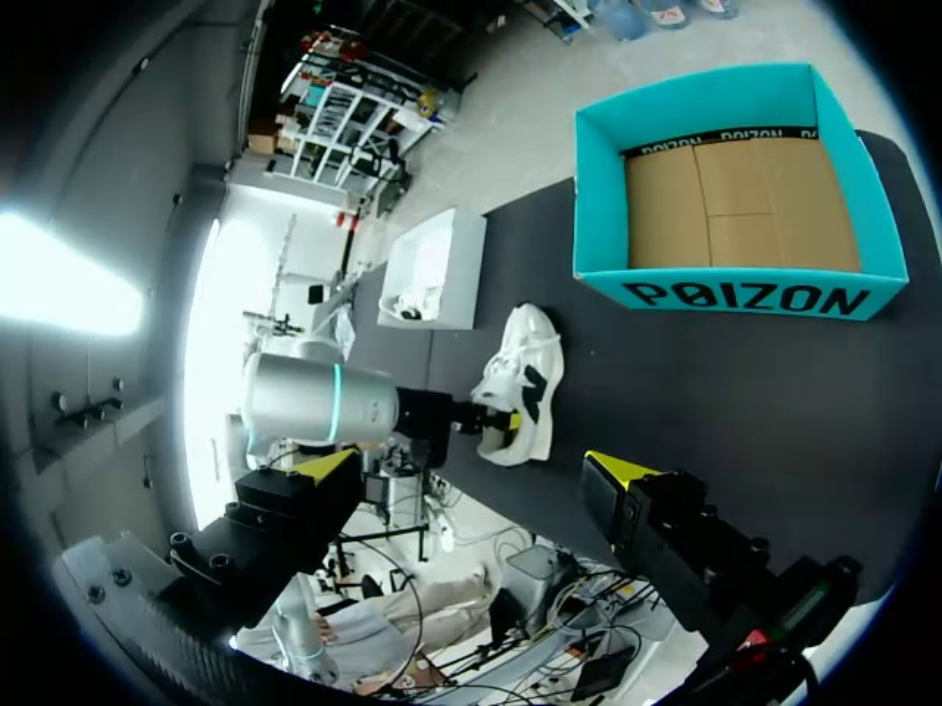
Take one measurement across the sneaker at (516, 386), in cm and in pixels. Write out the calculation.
True size: about 28.0 cm
Edges: (503, 465), (530, 304)
Size in pixels = sqrt((530 - 503)^2 + (465 - 304)^2) = 163 px
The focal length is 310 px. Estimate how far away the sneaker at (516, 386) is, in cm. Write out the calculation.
Depth = focal length * true size / size in pixels = 310 * 28.0 / 163 = 53.3 cm
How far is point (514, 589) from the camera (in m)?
1.018
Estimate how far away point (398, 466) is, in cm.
228.6
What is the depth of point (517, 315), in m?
0.550
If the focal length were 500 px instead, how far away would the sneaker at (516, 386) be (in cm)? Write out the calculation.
Depth = focal length * true size / size in pixels = 500 * 28.0 / 163 = 85.9 cm
